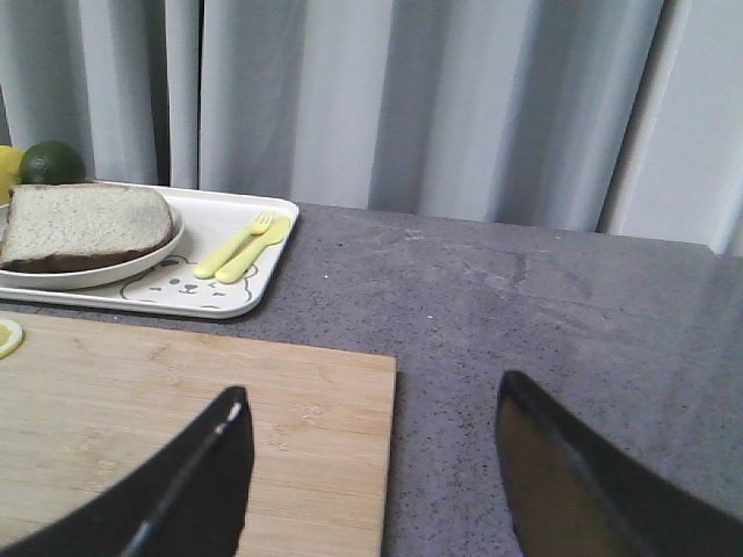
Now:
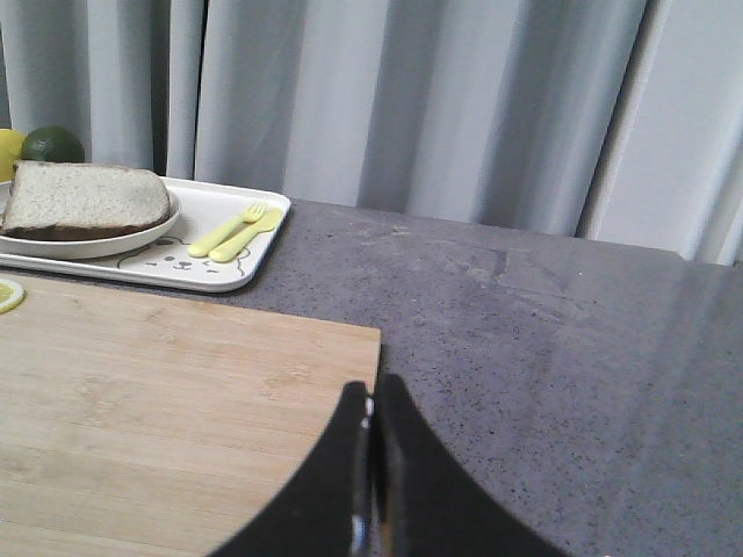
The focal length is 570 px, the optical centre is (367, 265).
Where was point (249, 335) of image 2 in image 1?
[257, 372]
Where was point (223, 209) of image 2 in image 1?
[229, 220]
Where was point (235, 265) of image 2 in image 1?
[242, 285]
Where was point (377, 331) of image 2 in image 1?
[392, 359]
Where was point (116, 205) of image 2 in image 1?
[117, 229]
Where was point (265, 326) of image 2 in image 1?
[274, 360]
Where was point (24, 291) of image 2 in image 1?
[24, 332]
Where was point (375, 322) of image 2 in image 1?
[390, 345]
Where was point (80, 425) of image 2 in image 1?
[81, 490]
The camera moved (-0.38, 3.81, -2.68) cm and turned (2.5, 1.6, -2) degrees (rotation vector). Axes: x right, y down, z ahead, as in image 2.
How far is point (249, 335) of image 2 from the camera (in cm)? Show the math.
Same point in image 1: (257, 372)
Lens distortion: small
Without the rotation = (257, 372) rotated by (-2.5, -1.6, 2) degrees = (235, 394)
Parallax in y = 394 − 335 = 59 px
Pixels from centre = 394 − 265 = 129 px
Depth = (focal length × move down − pixels from centre × move ahead) ÷ parallax = (570 × 3.81 − 129 × (-2.68)) ÷ 59 = (2171.7 − (-345.72)) ÷ 59 = 2517.42 ÷ 59 = 42.7 cm
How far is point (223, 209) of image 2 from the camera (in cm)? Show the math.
Same point in image 1: (229, 220)
Lens distortion: small
Without the rotation = (229, 220) rotated by (-2.5, -1.6, 2) degrees = (214, 240)
Parallax in y = 240 − 209 = 31 px
Pixels from centre = 240 − 265 = -25 px
Depth = (focal length × move down − pixels from centre × move ahead) ÷ parallax = (570 × 3.81 − (-25) × (-2.68)) ÷ 31 = (2171.7 − 67) ÷ 31 = 2104.7 ÷ 31 = 67.9 cm
